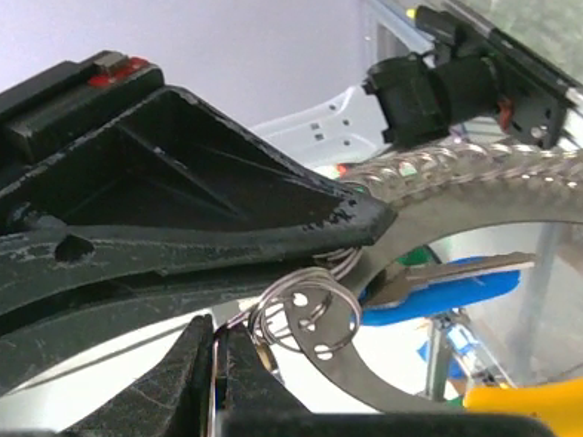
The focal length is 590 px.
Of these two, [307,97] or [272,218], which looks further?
[307,97]

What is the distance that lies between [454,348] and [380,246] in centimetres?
86.1

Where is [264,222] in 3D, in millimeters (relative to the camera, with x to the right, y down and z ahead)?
(-7, 1, 153)

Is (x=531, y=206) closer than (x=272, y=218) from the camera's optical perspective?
No

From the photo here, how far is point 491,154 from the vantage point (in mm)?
185

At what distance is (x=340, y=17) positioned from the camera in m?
0.85

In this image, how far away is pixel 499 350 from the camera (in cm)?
85.2

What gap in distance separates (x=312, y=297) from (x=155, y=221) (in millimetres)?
48

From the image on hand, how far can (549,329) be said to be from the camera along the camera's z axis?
70.2 cm

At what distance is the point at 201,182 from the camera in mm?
159

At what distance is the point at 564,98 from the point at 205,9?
0.45m

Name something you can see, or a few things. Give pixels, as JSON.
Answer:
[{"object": "keyring", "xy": [266, 316]}]

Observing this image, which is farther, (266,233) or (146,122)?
(146,122)

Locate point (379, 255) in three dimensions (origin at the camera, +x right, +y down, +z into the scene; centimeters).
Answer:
(2.3, 1.0, 16.1)

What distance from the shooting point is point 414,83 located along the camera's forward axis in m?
0.57

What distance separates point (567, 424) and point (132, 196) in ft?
0.41

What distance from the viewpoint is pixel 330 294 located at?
0.487 feet

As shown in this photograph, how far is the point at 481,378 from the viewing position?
35.38 inches
